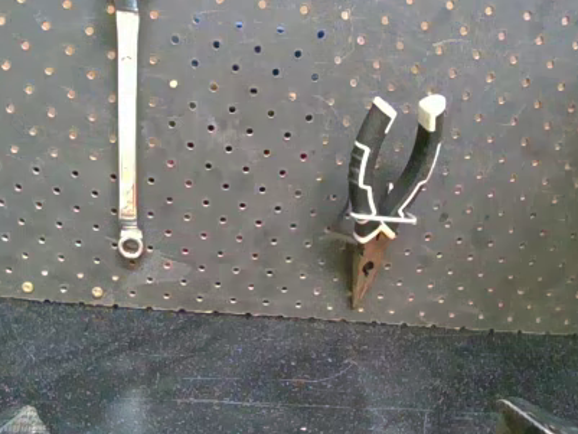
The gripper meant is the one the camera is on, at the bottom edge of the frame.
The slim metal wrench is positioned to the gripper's left.
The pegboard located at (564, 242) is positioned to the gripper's right.
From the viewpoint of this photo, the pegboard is 0.360 meters away.
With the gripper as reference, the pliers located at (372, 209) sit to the right.
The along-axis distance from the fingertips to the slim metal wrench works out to 0.235 meters.
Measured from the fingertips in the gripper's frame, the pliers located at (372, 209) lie 0.063 meters right, 0.034 meters down and 0.225 meters forward.
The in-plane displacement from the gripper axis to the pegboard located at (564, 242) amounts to 0.222 meters right and 0.075 meters down.
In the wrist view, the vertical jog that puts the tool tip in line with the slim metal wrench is 0.019 meters up.
